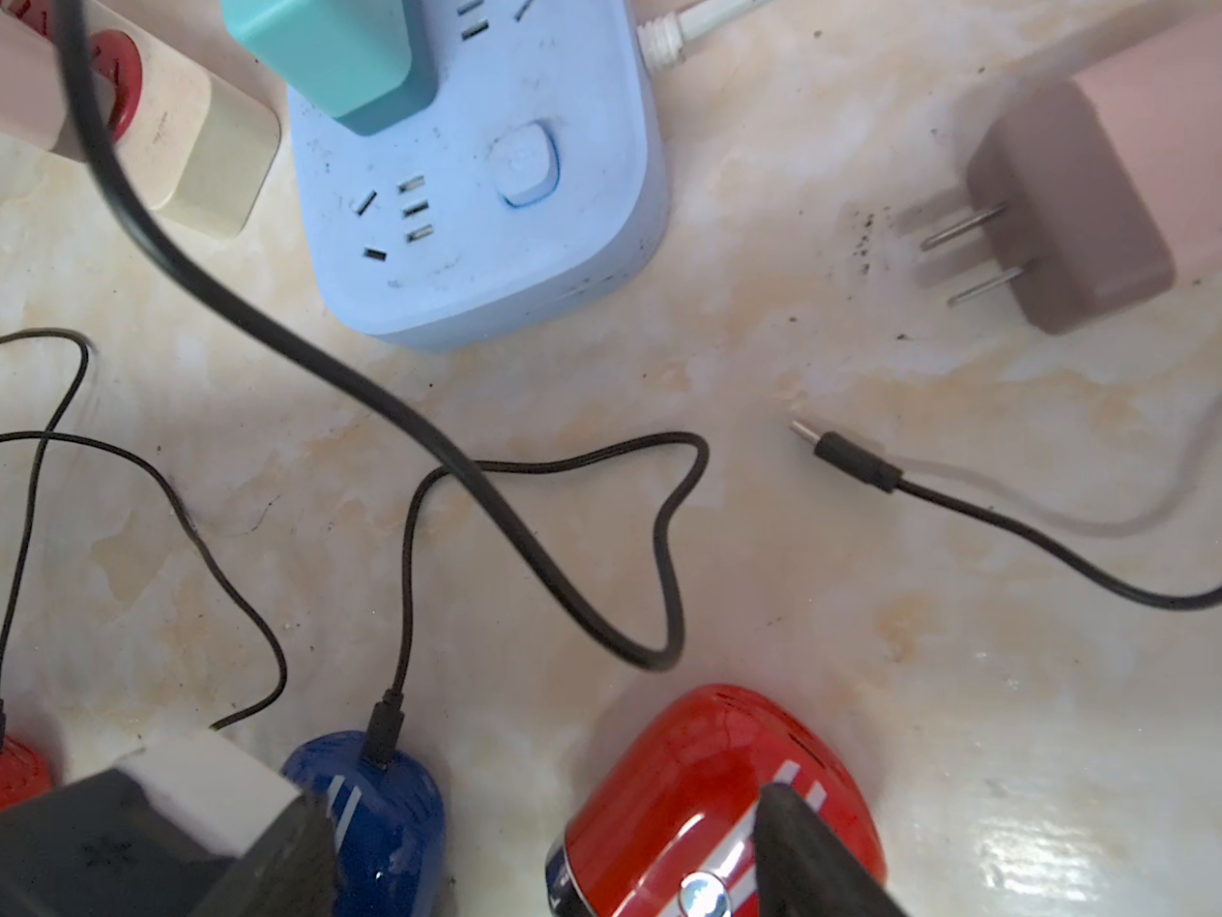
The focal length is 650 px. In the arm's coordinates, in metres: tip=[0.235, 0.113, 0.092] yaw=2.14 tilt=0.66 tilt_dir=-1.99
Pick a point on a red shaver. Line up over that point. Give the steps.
Red shaver: at (681, 854)
Where the gripper would land: (671, 690)
Offset right in the picture ~ 0.008 m
Offset up in the picture ~ -0.024 m
Picture right, in the arm's axes = (cos(yaw), sin(yaw)) = (cos(2.14), sin(2.14)) = (-0.539, 0.842)
Picture up, in the arm's axes = (-sin(yaw), cos(yaw)) = (-0.842, -0.539)
Move = offset right * picture right + offset up * picture up = 0.008 * (-0.539, 0.842) + (-0.024) * (-0.842, -0.539) = (0.016, 0.020) m
New position = tip + move = (0.235, 0.113) + (0.016, 0.020) = (0.251, 0.133) m
Length of the move = sqrt(0.016**2 + 0.020**2) = 0.026 m
Lined up already (within 0.02 m)? 0.026 >= 0.02, so no
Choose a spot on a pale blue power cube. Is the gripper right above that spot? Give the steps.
Pale blue power cube: at (492, 150)
Where the gripper would land: (671, 690)
Offset right in the picture ~ -0.034 m
Offset up in the picture ~ 0.125 m
Picture right, in the arm's axes = (cos(yaw), sin(yaw)) = (cos(2.14), sin(2.14)) = (-0.539, 0.842)
Picture up, in the arm's axes = (-sin(yaw), cos(yaw)) = (-0.842, -0.539)
Move = offset right * picture right + offset up * picture up = -0.034 * (-0.539, 0.842) + 0.125 * (-0.842, -0.539) = (-0.087, -0.096) m
New position = tip + move = (0.235, 0.113) + (-0.087, -0.096) = (0.148, 0.017) m
Length of the move = sqrt((-0.087)**2 + (-0.096)**2) = 0.130 m
Lined up (within 0.02 m)? 0.130 >= 0.02, so no
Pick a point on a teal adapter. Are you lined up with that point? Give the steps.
Teal adapter: at (331, 0)
Where the gripper would land: (671, 690)
Offset right in the picture ~ -0.051 m
Offset up in the picture ~ 0.139 m
Picture right, in the arm's axes = (cos(yaw), sin(yaw)) = (cos(2.14), sin(2.14)) = (-0.539, 0.842)
Picture up, in the arm's axes = (-sin(yaw), cos(yaw)) = (-0.842, -0.539)
Move = offset right * picture right + offset up * picture up = -0.051 * (-0.539, 0.842) + 0.139 * (-0.842, -0.539) = (-0.090, -0.118) m
New position = tip + move = (0.235, 0.113) + (-0.090, -0.118) = (0.145, -0.005) m
Length of the move = sqrt((-0.090)**2 + (-0.118)**2) = 0.148 m
Lined up (within 0.02 m)? 0.148 >= 0.02, so no
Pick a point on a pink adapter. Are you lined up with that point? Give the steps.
Pink adapter: at (1183, 141)
Where the gripper would land: (671, 690)
Offset right in the picture ~ 0.098 m
Offset up in the picture ~ 0.105 m
Picture right, in the arm's axes = (cos(yaw), sin(yaw)) = (cos(2.14), sin(2.14)) = (-0.539, 0.842)
Picture up, in the arm's axes = (-sin(yaw), cos(yaw)) = (-0.842, -0.539)
Move = offset right * picture right + offset up * picture up = 0.098 * (-0.539, 0.842) + 0.105 * (-0.842, -0.539) = (-0.141, 0.026) m
New position = tip + move = (0.235, 0.113) + (-0.141, 0.026) = (0.094, 0.139) m
Length of the move = sqrt((-0.141)**2 + 0.026**2) = 0.143 m
Lined up (within 0.02 m)? 0.143 >= 0.02, so no
